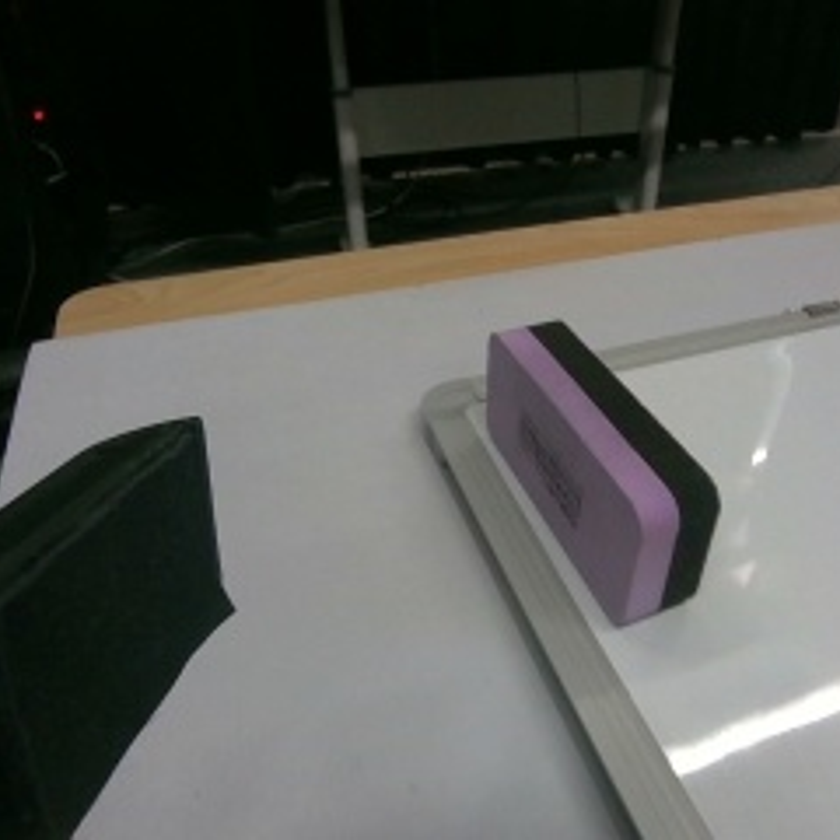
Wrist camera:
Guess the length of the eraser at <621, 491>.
Roughly 11.0 centimetres at its longest.

